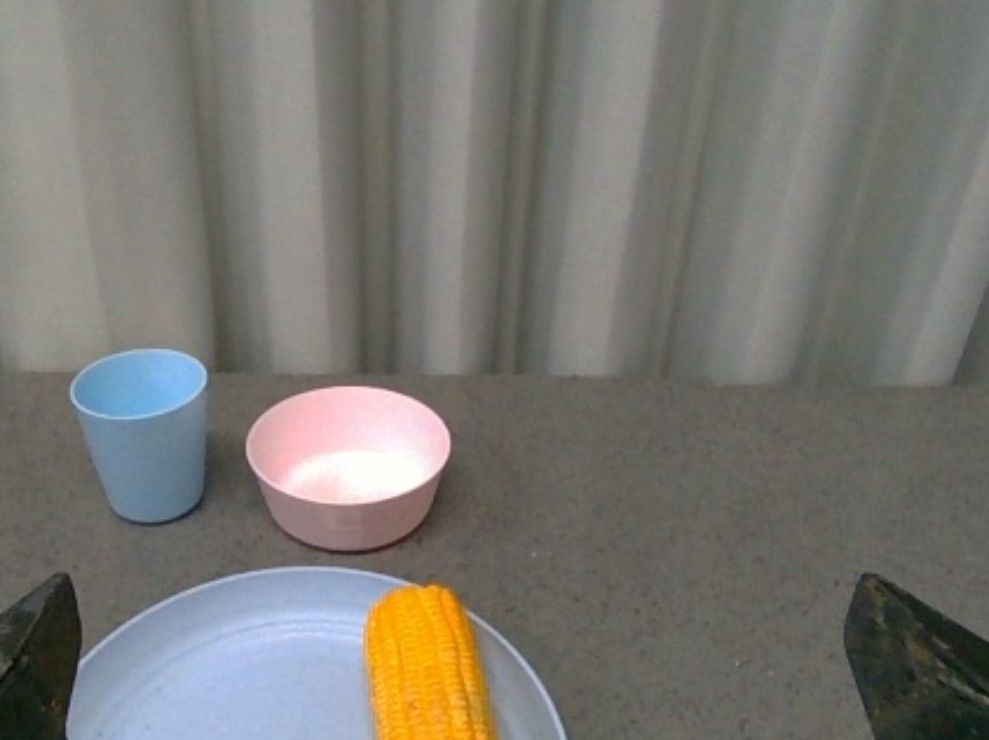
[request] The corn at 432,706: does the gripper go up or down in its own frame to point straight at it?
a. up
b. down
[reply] b
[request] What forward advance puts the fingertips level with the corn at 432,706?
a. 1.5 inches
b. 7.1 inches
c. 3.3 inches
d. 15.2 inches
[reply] b
